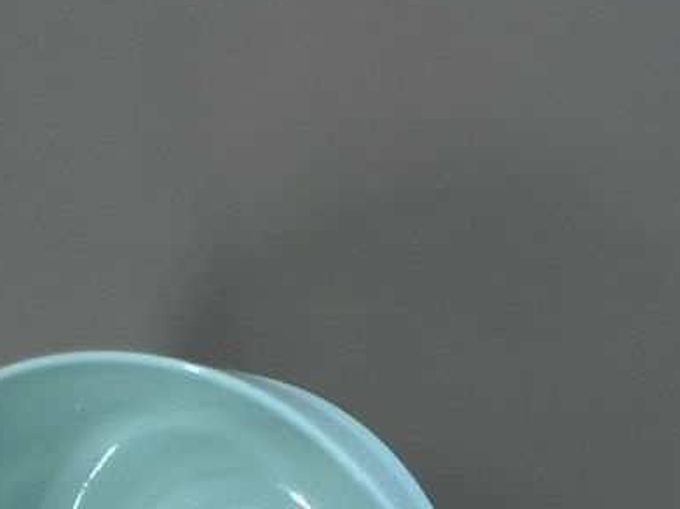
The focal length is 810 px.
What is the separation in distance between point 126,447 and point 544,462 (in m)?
0.154

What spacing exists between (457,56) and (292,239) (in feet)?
0.323

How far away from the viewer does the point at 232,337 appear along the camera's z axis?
0.311m

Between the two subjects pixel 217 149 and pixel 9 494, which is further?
pixel 217 149

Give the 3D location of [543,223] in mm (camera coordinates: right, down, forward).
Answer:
(78, -12, 307)

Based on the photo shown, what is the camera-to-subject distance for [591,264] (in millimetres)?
303

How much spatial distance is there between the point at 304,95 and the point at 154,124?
0.060 meters

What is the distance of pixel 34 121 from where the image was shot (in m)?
0.327

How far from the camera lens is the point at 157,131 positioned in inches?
12.70

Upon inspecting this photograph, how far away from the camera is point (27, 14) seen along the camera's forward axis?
1.096ft

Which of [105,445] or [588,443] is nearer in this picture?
[105,445]

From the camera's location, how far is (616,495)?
0.292 meters

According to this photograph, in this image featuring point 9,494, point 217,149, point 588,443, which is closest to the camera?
point 9,494

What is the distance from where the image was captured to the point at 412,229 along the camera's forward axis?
31.0cm

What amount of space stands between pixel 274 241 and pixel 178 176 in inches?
1.79

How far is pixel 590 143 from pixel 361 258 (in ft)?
0.329

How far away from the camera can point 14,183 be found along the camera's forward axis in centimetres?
32.5

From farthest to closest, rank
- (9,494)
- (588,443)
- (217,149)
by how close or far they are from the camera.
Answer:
1. (217,149)
2. (588,443)
3. (9,494)

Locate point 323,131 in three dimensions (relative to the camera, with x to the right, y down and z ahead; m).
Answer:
(-0.006, -0.048, 0.318)

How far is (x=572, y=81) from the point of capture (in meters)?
0.314

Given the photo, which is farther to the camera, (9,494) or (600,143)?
(600,143)

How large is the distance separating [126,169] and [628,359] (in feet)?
0.672

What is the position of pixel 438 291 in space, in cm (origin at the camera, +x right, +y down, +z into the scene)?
(3.7, 1.4, 30.7)
